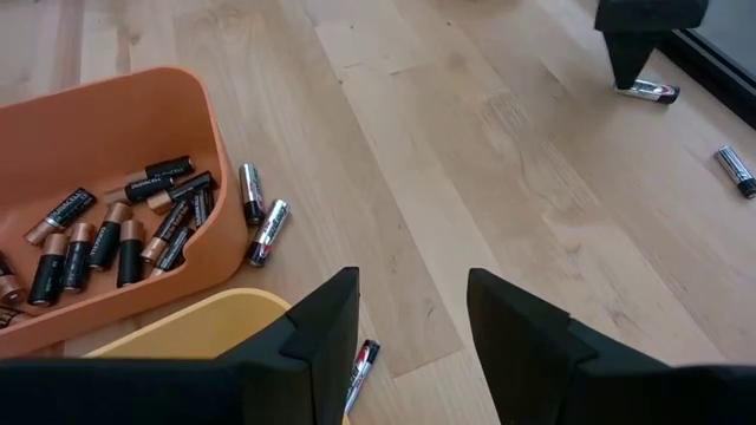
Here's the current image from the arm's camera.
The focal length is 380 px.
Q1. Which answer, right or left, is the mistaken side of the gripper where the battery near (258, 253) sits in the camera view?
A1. right

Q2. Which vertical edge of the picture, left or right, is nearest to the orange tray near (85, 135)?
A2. left

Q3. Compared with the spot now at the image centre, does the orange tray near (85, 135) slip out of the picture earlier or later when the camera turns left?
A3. later

